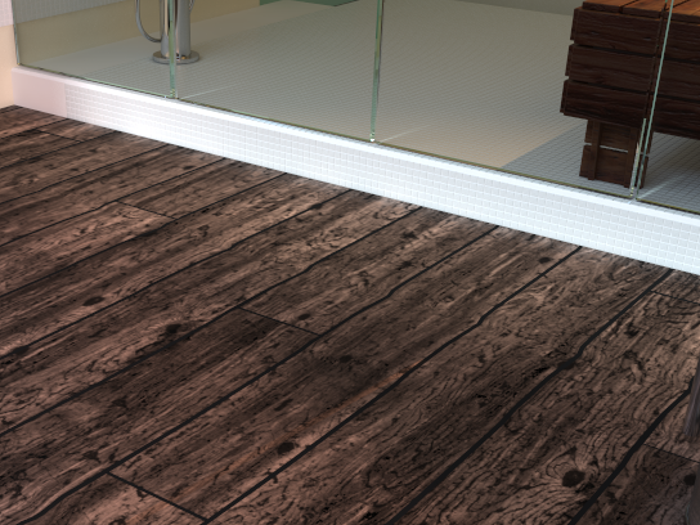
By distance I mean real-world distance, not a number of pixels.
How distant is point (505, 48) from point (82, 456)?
1.41 m

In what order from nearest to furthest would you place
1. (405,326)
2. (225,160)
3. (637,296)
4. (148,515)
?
(148,515), (405,326), (637,296), (225,160)

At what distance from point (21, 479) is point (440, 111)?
1.47 metres

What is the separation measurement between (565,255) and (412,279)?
15.4 inches

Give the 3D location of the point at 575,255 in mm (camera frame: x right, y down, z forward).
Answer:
(513, -16, 2658)

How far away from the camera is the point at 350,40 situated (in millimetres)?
2885

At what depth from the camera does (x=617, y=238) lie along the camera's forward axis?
105 inches

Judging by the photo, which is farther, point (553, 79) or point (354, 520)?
point (553, 79)

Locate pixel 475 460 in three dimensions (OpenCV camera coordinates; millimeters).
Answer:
(202, 320, 1869)

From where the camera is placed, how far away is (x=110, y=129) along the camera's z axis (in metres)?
3.44

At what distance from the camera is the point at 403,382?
2.09m

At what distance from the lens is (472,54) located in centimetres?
271

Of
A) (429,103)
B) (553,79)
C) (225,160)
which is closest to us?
(553,79)

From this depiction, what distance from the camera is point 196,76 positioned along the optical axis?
3.21m

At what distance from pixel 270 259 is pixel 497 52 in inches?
28.1

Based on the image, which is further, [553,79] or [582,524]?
[553,79]

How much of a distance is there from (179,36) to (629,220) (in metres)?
1.36

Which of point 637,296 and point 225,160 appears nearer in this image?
point 637,296

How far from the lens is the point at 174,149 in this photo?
129 inches

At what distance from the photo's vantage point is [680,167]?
2.54 meters

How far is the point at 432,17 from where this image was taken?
274cm

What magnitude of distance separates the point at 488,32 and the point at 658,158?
1.57ft

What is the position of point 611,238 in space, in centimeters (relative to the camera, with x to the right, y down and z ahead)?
(59, -5, 266)
